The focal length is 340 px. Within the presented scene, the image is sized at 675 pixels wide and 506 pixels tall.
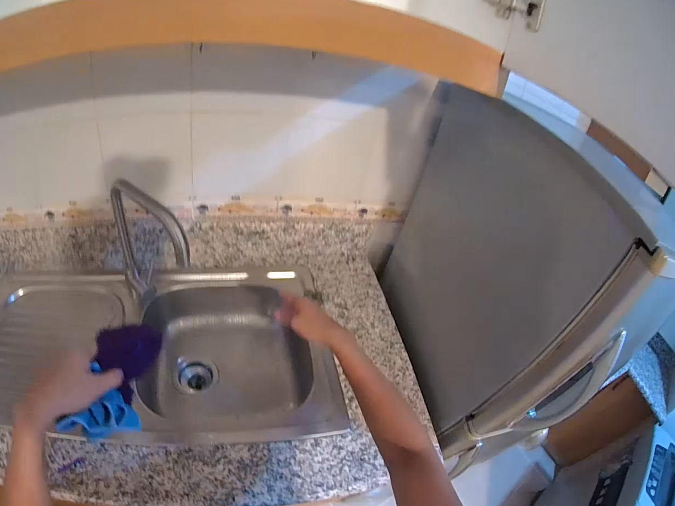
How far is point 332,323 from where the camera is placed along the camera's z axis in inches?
19.55

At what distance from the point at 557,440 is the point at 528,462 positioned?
0.20 metres

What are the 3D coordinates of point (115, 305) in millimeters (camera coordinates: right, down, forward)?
(-495, 117, 634)

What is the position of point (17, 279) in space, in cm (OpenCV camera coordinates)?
(-80.3, 5.7, 56.9)

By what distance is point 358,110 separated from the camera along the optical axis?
67.1 cm

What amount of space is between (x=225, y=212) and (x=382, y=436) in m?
0.61

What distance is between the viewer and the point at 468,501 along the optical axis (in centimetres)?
121.5

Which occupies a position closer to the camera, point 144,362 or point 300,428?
point 144,362

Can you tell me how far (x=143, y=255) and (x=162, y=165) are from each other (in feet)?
0.84

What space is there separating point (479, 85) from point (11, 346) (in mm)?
1027

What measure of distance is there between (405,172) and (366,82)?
0.892 ft

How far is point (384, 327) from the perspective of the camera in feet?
2.56

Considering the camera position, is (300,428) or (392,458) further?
(300,428)

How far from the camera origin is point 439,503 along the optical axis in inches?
10.87

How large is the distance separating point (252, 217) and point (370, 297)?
35.1cm

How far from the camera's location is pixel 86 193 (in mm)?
610

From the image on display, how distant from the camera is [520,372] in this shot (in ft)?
1.55

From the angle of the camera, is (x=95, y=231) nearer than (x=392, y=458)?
No

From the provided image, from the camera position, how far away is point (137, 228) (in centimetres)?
71.0

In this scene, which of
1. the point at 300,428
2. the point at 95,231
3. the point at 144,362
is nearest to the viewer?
the point at 144,362

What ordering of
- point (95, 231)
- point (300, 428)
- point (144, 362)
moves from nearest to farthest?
point (144, 362), point (300, 428), point (95, 231)

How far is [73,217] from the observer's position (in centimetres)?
62.5

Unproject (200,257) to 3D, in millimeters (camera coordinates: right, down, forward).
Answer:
(-339, 10, 791)
